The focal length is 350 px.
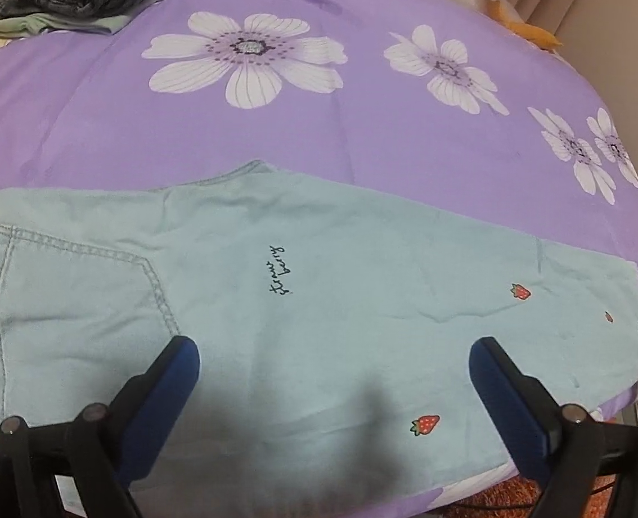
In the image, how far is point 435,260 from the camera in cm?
22.4

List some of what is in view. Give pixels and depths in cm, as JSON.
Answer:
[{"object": "purple flowered bedspread", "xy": [337, 114], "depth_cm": 30.5}, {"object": "light blue pants", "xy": [280, 304], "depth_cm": 18.7}]

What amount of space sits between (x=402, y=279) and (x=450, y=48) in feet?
1.777

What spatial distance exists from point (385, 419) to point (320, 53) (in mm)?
392

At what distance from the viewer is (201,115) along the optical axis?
256mm

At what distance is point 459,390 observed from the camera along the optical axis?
187 mm

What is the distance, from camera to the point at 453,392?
185mm

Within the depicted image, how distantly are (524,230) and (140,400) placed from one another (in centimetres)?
33.9

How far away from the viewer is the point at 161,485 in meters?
0.119

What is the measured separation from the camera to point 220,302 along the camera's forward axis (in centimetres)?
17.4

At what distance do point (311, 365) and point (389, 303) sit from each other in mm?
62

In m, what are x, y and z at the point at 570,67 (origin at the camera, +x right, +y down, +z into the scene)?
(0.702, -0.536, 0.667)

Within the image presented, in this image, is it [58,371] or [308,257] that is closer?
[58,371]

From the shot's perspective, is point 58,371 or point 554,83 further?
point 554,83

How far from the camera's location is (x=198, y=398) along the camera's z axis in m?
0.147

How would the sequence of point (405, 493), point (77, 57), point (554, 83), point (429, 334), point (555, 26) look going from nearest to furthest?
point (405, 493) < point (429, 334) < point (77, 57) < point (554, 83) < point (555, 26)

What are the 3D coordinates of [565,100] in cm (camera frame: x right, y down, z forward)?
(57.8, -37.1, 59.9)

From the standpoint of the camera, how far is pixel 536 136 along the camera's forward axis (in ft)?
1.470
